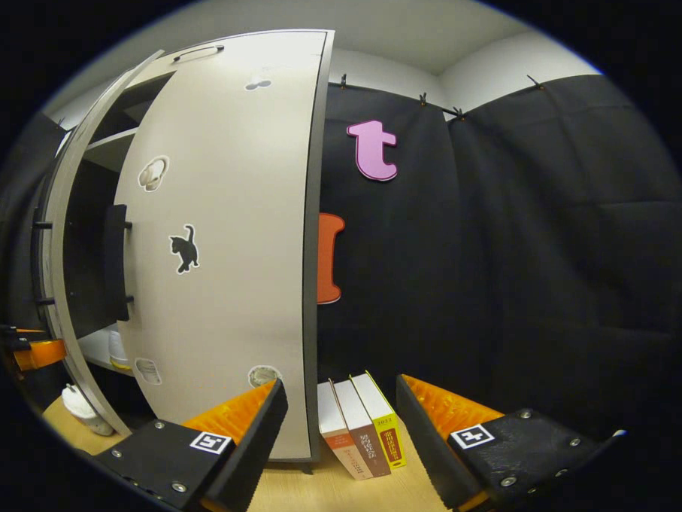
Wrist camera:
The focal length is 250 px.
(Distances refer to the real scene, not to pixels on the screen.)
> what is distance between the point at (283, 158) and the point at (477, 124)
0.981m
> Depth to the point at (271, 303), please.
0.254m
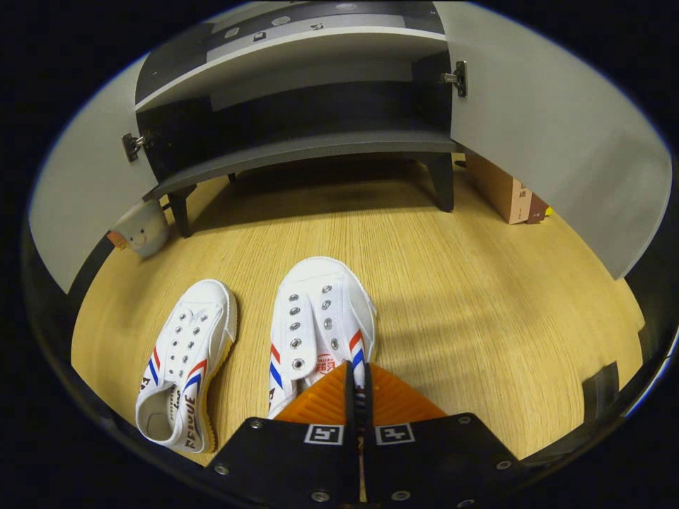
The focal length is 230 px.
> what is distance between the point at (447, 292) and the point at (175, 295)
0.358m
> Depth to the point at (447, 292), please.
0.212m
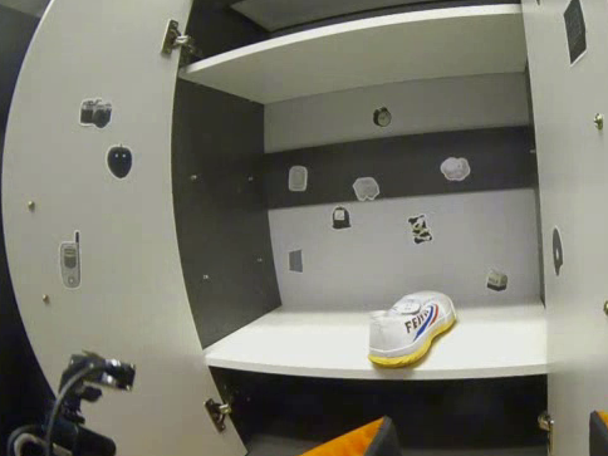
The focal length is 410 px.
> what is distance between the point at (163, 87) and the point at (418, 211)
0.492m
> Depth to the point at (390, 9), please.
0.645m
